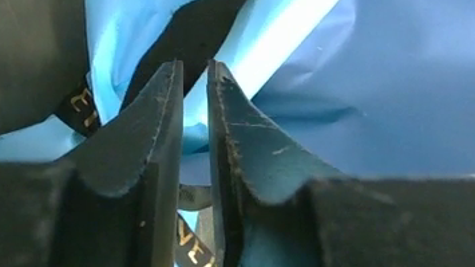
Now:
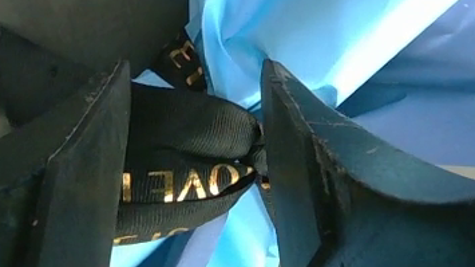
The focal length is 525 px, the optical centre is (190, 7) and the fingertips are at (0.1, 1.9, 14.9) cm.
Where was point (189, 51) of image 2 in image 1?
[87, 97]
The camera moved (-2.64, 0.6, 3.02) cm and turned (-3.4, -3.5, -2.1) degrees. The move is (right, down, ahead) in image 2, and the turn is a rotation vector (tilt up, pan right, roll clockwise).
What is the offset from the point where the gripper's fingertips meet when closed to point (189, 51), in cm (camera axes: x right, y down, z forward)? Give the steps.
Same point in image 1: (87, 97)
Lens distortion: small
With the camera's turn undone = (87, 97) rotated by (3.4, 3.5, 2.1) degrees = (118, 61)
Parallax in x = 118 - 189 = -71 px
Pixels from centre = 118 - 190 = -72 px
Depth = (focal length * move right - pixels from centre * move ahead) / parallax = (525 * (-2.64) - (-72) * 3.02) / (-71) = (-1386 - (-217.44)) / (-71) = -1168.56 / (-71) = 16.5 cm
Right of the camera = (x - centre x) * depth / focal length = (189 - 190) * 16.5 / 525 = 0.0 cm
Down from the camera = (y - centre y) * depth / focal length = (51 - 7) * 16.5 / 525 = 1.4 cm
Offset = (right, down, depth) - fingertips = (0.0, 1.4, 16.5) - (0.1, 1.9, 14.9) = (-0.1, -0.5, 1.6) cm
Between the fingers? maybe
